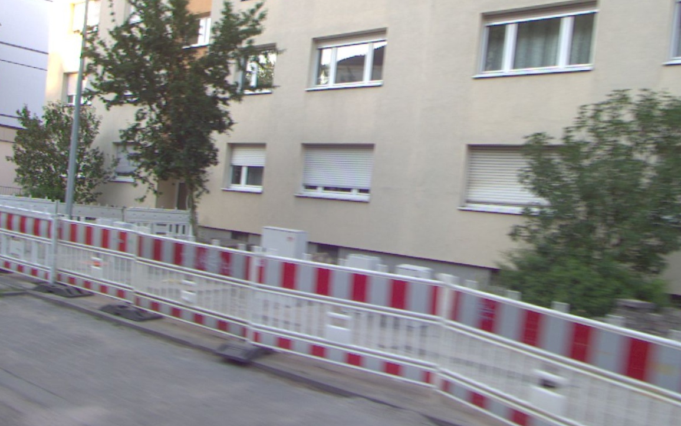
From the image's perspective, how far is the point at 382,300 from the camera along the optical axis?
524cm

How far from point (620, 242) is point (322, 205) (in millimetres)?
7838

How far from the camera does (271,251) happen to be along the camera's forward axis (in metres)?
10.4

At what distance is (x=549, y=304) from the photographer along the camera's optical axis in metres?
8.01

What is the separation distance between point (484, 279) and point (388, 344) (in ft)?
15.0

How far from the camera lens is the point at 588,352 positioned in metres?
3.89

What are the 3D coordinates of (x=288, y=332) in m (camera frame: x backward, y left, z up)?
(-7.01, 0.63, -1.39)

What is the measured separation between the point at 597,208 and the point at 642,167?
1951 millimetres

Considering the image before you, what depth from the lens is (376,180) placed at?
1417 centimetres

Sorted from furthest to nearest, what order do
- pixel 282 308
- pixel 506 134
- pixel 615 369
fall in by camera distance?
pixel 506 134
pixel 282 308
pixel 615 369

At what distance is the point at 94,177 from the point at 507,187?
15.0 meters

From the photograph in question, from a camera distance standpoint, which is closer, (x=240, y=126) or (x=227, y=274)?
(x=227, y=274)

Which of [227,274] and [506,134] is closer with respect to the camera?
[227,274]

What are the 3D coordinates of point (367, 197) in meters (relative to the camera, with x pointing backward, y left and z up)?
(-14.63, -0.68, 0.35)

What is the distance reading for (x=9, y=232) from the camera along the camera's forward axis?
9262 mm

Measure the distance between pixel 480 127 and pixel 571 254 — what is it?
4.89m

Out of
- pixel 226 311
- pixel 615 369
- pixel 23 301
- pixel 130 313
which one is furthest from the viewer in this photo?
pixel 226 311

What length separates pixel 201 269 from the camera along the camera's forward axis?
656cm

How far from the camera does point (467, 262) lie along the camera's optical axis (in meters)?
12.5

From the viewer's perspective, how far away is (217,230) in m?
18.0

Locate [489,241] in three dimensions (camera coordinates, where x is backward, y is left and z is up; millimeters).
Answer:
(-12255, -3162, -573)

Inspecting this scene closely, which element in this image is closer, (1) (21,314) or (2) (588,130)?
(1) (21,314)

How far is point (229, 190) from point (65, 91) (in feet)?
37.0
